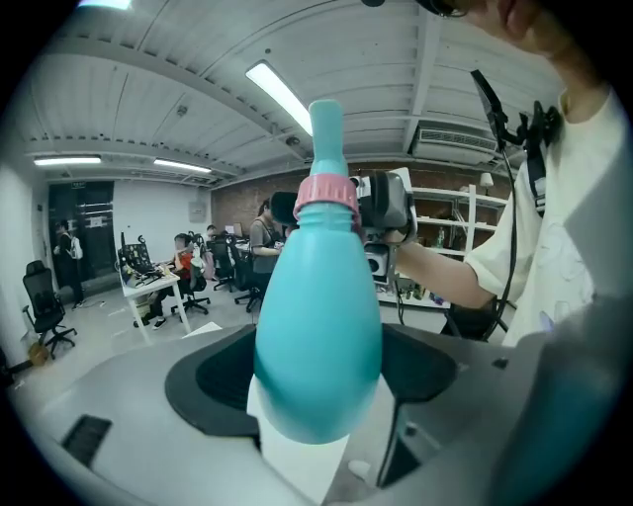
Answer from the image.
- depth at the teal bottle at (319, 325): 6cm
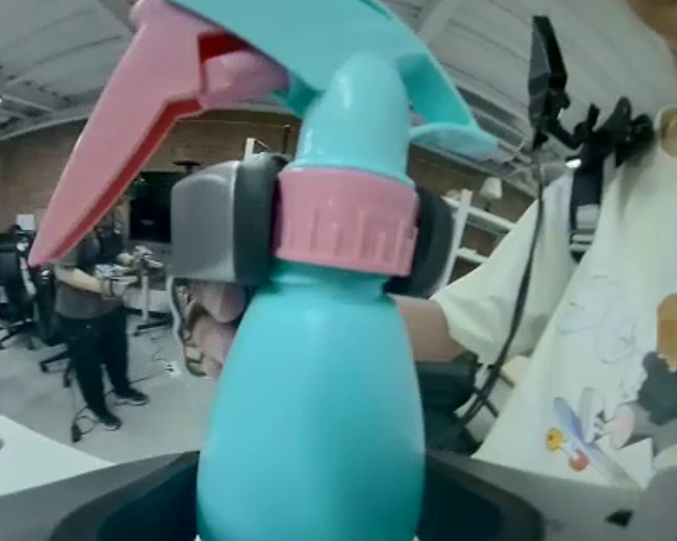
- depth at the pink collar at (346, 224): 6cm
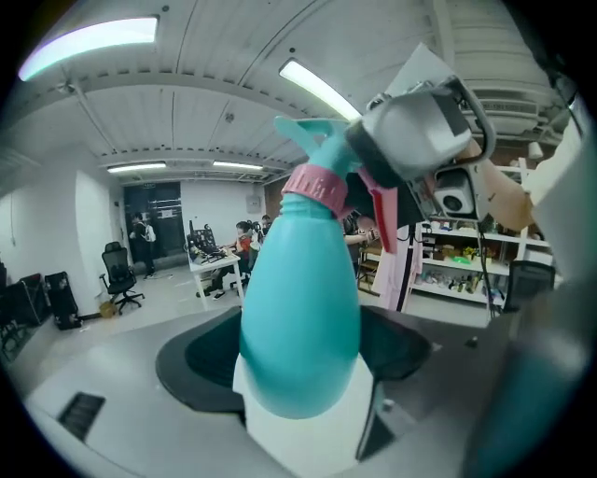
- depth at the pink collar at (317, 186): 7cm
